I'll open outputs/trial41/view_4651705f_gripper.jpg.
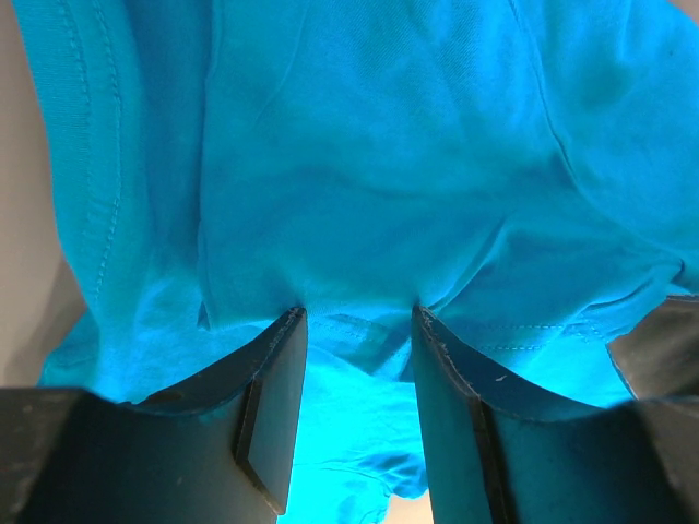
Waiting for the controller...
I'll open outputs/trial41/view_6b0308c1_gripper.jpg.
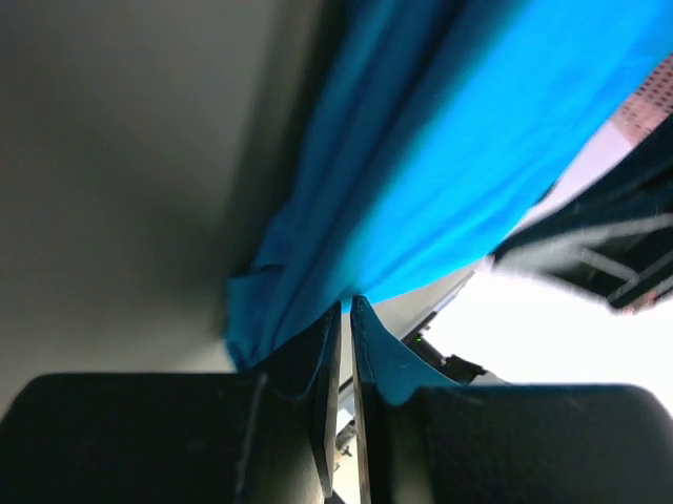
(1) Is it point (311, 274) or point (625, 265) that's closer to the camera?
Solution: point (311, 274)
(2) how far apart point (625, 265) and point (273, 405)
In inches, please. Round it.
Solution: 10 inches
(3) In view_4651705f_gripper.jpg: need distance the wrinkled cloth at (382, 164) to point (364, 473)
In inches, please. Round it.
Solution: 9 inches
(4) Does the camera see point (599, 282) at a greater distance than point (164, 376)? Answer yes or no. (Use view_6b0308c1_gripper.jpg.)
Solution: yes
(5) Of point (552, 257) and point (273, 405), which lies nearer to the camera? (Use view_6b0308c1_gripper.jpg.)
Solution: point (273, 405)
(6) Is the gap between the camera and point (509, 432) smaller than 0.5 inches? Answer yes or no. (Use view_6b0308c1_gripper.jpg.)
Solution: no
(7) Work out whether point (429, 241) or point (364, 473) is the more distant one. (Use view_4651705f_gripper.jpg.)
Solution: point (364, 473)
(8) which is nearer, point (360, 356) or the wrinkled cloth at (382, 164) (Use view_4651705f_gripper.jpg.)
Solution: the wrinkled cloth at (382, 164)
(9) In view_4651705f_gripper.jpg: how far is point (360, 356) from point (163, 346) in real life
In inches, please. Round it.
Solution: 3 inches
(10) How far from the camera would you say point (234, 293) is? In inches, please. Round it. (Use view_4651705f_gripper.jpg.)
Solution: 6 inches
